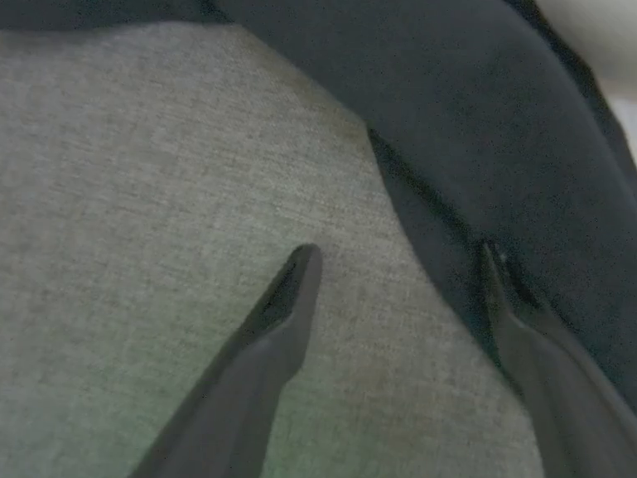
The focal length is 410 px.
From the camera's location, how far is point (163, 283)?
0.358ft

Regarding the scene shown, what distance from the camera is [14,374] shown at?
109mm

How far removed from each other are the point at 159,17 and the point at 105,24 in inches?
0.57

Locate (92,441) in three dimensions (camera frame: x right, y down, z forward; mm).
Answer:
(-53, 48, 106)

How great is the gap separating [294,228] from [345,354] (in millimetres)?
35

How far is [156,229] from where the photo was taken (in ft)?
0.364

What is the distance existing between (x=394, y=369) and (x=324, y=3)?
0.096 meters

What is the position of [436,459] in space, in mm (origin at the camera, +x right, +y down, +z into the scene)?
(29, 55, 100)

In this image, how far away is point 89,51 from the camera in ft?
0.393

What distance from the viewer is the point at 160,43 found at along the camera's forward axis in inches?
4.68

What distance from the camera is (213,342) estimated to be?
10.7 cm

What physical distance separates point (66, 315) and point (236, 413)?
0.063 m

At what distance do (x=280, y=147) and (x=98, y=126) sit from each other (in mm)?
48

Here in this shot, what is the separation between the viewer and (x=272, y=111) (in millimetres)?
113

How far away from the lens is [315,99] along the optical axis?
11.3 centimetres

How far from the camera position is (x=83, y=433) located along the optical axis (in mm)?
107

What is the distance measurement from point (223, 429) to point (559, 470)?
0.054 metres

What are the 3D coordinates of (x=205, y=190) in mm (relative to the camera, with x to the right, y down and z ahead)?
(-29, -13, 111)
